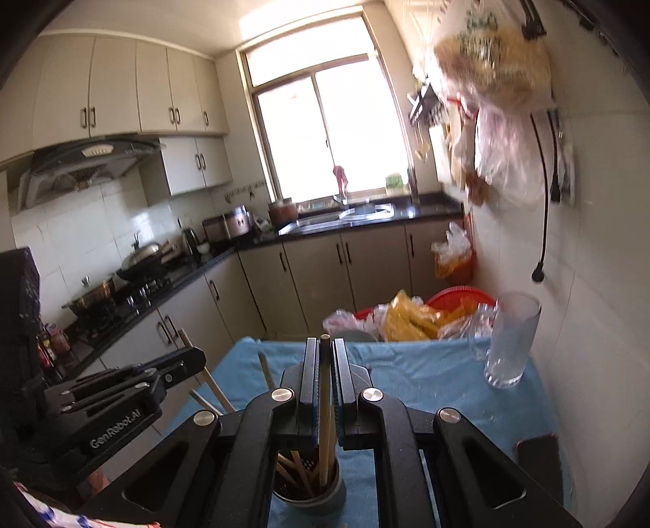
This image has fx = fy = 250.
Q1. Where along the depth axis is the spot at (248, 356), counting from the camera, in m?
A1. 0.581 meters

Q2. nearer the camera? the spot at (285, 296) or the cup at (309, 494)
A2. The cup at (309, 494)

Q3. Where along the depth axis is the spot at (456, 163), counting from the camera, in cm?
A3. 79.7 centimeters

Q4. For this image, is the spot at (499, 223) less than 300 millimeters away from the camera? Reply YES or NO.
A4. NO

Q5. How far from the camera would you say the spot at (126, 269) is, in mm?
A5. 1064 millimeters

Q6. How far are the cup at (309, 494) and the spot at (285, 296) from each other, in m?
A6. 1.515 meters

